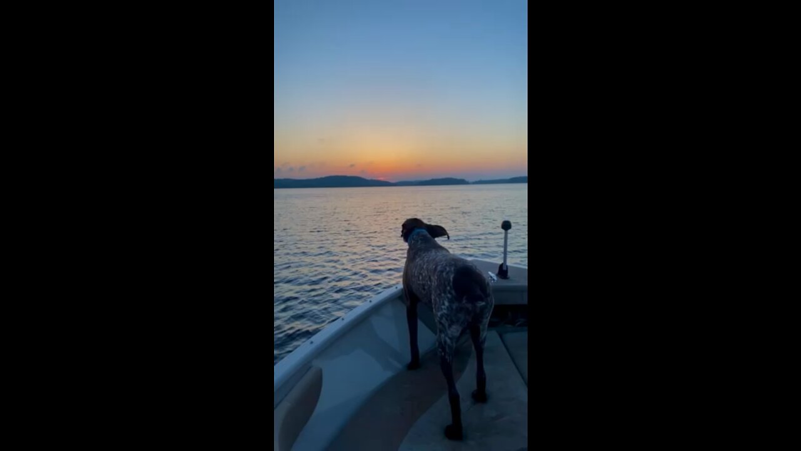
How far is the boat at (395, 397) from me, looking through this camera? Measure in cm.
approximately 204.0 cm
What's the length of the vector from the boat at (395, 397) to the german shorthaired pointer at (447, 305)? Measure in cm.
approximately 48.1 cm
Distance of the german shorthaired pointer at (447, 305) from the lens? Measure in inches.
approximately 73.9 in
